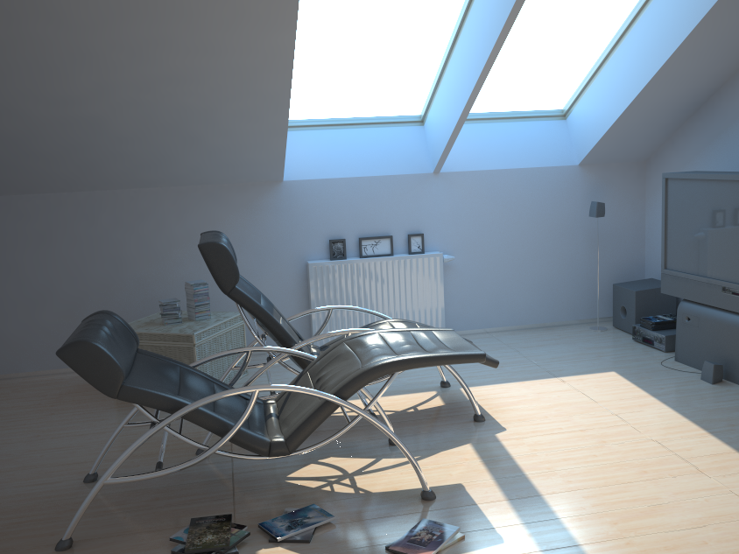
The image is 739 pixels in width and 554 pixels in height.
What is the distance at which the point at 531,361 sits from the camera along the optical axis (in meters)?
6.20

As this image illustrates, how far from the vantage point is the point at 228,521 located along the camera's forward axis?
3608 millimetres

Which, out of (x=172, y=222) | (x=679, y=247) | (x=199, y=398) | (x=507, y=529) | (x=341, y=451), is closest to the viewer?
(x=507, y=529)

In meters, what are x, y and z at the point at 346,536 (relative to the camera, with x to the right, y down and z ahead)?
(-0.11, 1.18, 3.53)

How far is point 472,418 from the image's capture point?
4957mm

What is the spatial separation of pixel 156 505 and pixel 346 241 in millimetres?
3355

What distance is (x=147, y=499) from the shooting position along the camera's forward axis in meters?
4.03

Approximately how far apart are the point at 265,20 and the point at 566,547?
331 cm

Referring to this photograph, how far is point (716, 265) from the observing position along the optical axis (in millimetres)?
5538

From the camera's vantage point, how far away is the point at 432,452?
4435 mm

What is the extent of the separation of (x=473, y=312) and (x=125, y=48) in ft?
12.6

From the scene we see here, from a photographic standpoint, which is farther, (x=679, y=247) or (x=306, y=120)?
(x=306, y=120)

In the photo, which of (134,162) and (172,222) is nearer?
(134,162)

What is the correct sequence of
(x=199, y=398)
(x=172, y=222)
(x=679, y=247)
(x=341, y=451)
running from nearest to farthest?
(x=199, y=398)
(x=341, y=451)
(x=679, y=247)
(x=172, y=222)

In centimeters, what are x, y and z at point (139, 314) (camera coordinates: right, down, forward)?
(-194, 32, 660)

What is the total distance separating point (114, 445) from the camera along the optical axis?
4827mm

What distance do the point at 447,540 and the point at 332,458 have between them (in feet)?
3.89

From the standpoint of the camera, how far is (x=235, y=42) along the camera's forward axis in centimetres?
477

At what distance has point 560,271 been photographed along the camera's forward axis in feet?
23.8

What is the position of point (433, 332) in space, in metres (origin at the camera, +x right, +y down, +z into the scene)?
(0.36, 0.31, 4.39)

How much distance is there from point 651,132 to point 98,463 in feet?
16.9

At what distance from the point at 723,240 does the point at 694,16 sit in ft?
5.10

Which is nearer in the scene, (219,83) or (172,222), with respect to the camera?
(219,83)
